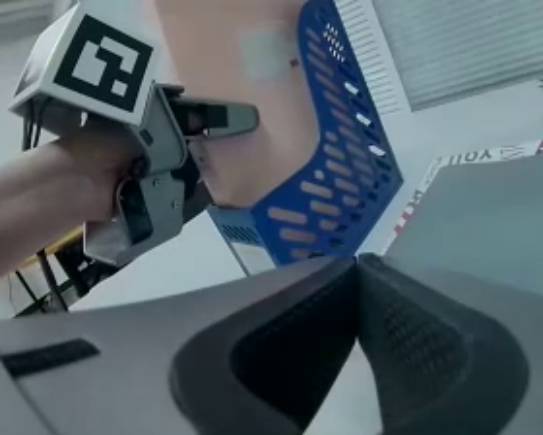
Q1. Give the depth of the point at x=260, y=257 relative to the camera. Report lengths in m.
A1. 0.299 metres

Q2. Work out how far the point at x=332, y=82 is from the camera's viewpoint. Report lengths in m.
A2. 0.334 metres

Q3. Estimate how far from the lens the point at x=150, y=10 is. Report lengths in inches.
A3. 8.6 inches

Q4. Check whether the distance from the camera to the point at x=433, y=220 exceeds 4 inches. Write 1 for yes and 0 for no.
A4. 1

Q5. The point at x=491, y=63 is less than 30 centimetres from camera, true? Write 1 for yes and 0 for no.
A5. 0

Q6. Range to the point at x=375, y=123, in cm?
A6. 39.0 centimetres

